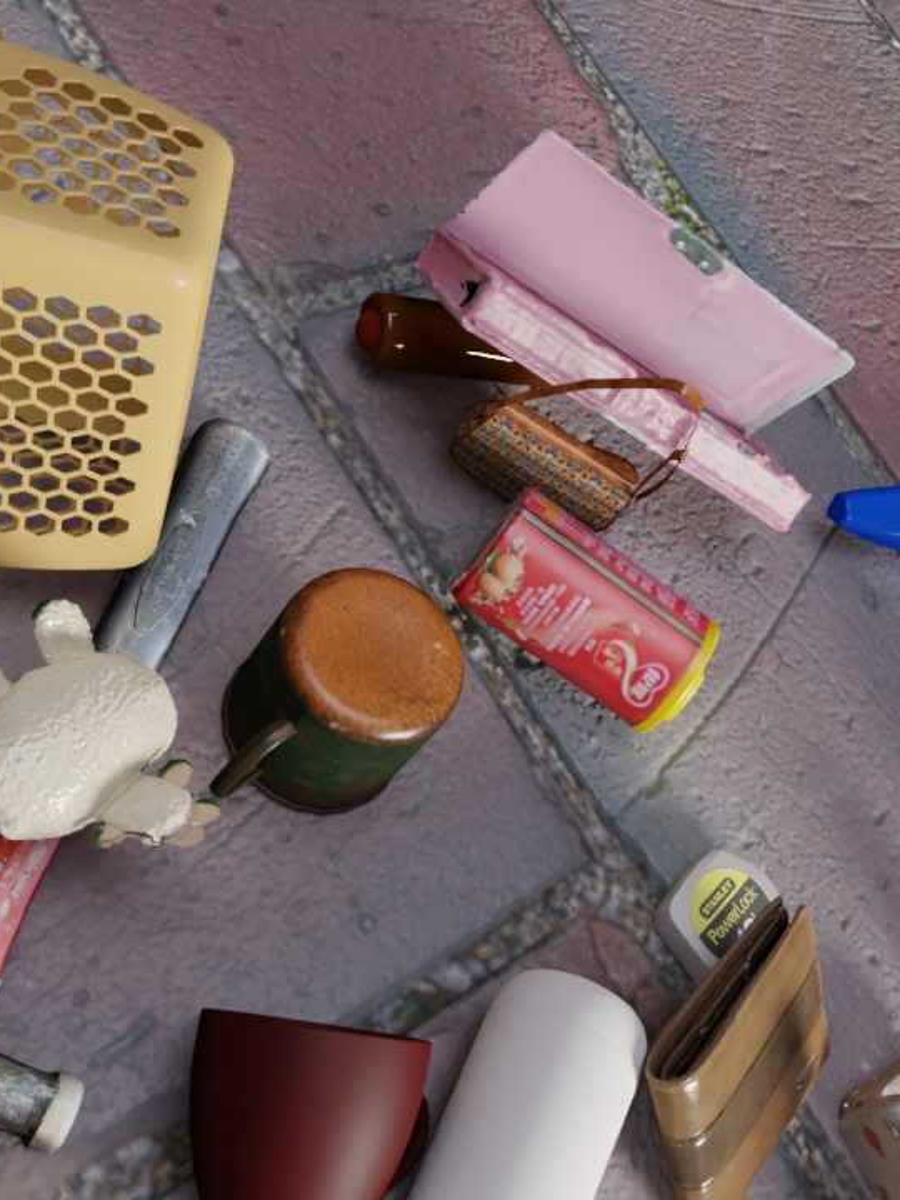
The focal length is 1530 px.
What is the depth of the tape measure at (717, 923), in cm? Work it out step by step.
Edges: (760, 868), (676, 959)
True size ≈ 6.0 cm
Size in pixels = √((760 - 676)² + (959 - 868)²) = 124 px
Distance = focal length · true size / size in pixels = 1530 · 6.0 / 124 = 74.0 cm
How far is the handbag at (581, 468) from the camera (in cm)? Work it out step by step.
Edges: (451, 454), (685, 454)
True size ≈ 11.1 cm
Size in pixels = 685 - 451 = 234 px
Distance = focal length · true size / size in pixels = 1530 · 11.1 / 234 = 72.6 cm
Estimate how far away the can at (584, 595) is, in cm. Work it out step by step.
Edges: (487, 538), (695, 692)
True size ≈ 12.7 cm
Size in pixels = √((695 - 487)² + (692 - 538)²) = 259 px
Distance = focal length · true size / size in pixels = 1530 · 12.7 / 259 = 75.0 cm
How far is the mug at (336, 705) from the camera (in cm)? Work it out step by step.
Edges: (223, 694), (461, 694)
True size ≈ 10.0 cm
Size in pixels = 461 - 223 = 238 px
Distance = focal length · true size / size in pixels = 1530 · 10.0 / 238 = 64.3 cm
